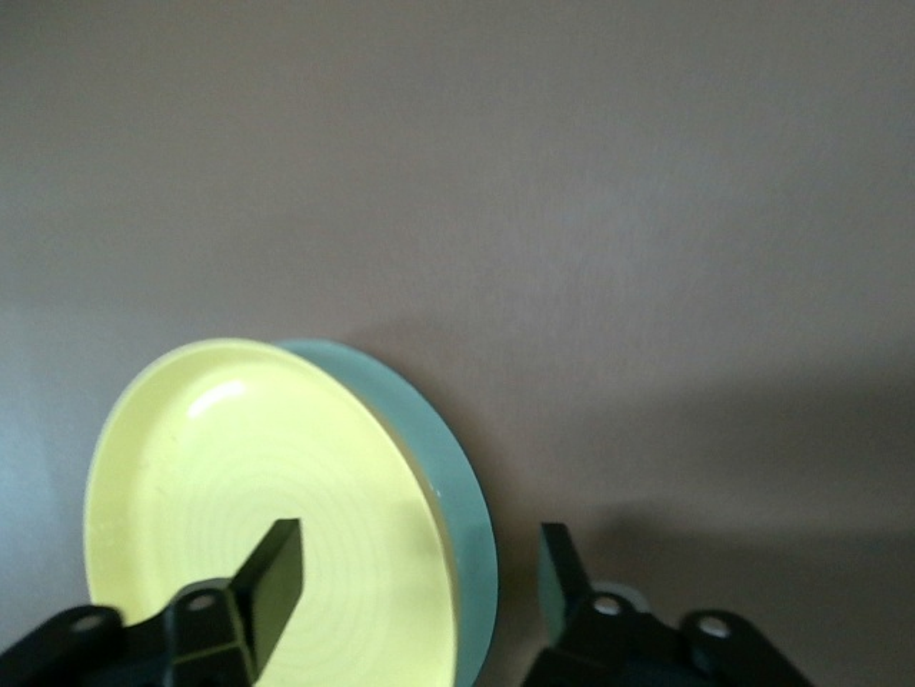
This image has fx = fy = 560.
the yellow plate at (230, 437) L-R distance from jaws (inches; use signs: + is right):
-3
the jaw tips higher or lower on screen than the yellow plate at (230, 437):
lower
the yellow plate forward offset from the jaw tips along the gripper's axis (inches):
3
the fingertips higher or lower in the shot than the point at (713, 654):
higher
